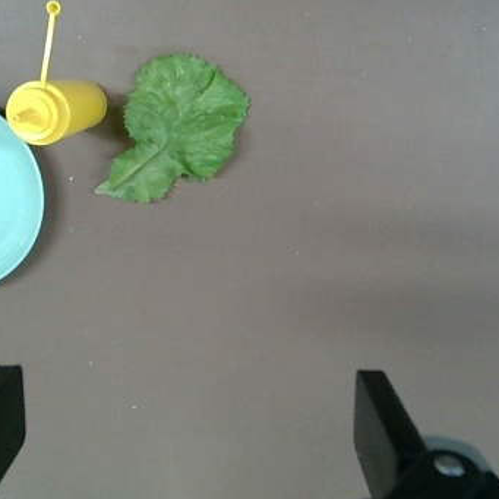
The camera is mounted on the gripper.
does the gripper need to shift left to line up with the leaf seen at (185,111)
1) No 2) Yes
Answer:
2
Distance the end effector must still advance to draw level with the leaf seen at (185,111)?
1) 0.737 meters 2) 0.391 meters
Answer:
2
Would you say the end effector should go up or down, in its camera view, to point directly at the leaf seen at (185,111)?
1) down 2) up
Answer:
2
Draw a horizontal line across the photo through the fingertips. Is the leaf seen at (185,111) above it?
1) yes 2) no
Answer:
1
